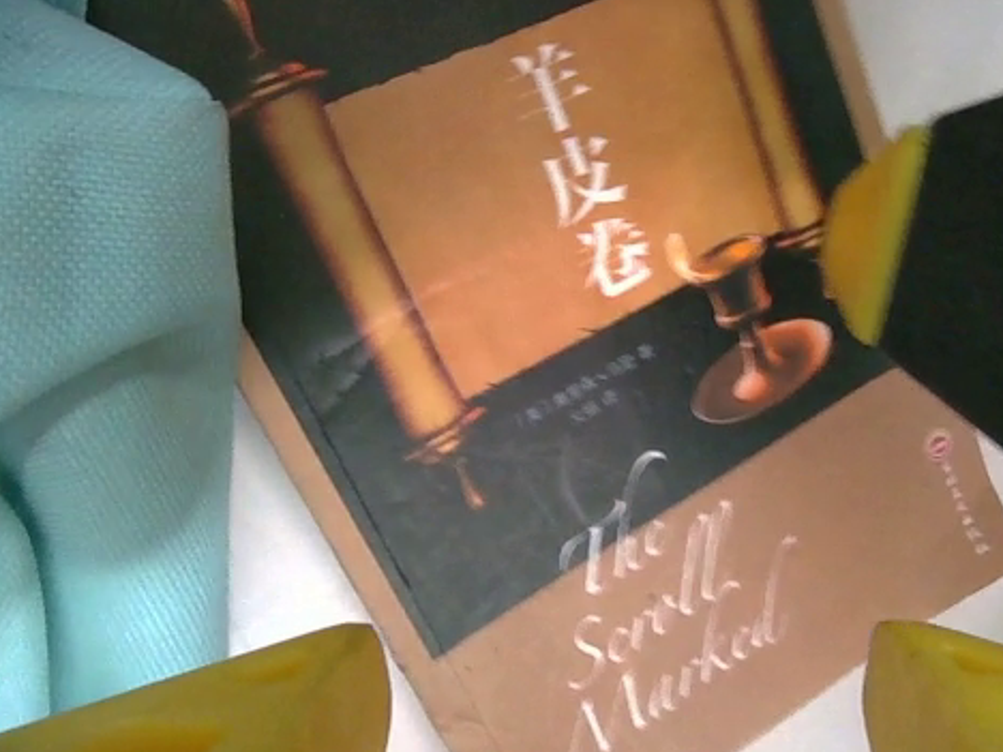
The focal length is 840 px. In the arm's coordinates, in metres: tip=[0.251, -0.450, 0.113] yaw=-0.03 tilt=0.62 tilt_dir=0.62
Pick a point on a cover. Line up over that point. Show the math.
Cover: pixel (626, 500)
Going straight down, the gripper lands at: (430, 500)
Error right in the picture ≈ 0.042 m
Error up in the picture ≈ -0.006 m
Picture right, in the arm's axes = (cos(yaw), sin(yaw)) = (cos(-0.03), sin(-0.03)) = (1.000, -0.030)
Picture up, in the arm's axes = (-sin(yaw), cos(yaw)) = (0.030, 1.000)
Move = error right × picture right + error up × picture up = 0.042 × (1.000, -0.030) + (-0.006) × (0.030, 1.000) = (0.042, -0.007) m
Goal = tip + move = (0.251, -0.450) + (0.042, -0.007) = (0.293, -0.457) m
Length of the move = √(0.042² + (-0.007)²) = 0.043 m
Already lined up (within 0.02 m)? 0.043 ≥ 0.02, so no
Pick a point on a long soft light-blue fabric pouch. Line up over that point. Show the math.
Long soft light-blue fabric pouch: pixel (80, 247)
Going straight down, the gripper lands at: (430, 500)
Error right in the picture ≈ -0.050 m
Error up in the picture ≈ 0.047 m
Picture right, in the arm's axes = (cos(yaw), sin(yaw)) = (cos(-0.03), sin(-0.03)) = (1.000, -0.030)
Picture up, in the arm's axes = (-sin(yaw), cos(yaw)) = (0.030, 1.000)
Move = error right × picture right + error up × picture up = -0.050 × (1.000, -0.030) + 0.047 × (0.030, 1.000) = (-0.049, 0.049) m
Goal = tip + move = (0.251, -0.450) + (-0.049, 0.049) = (0.202, -0.401) m
Length of the move = √((-0.049)² + 0.049²) = 0.069 m
Already lined up (within 0.02 m)? 0.069 ≥ 0.02, so no
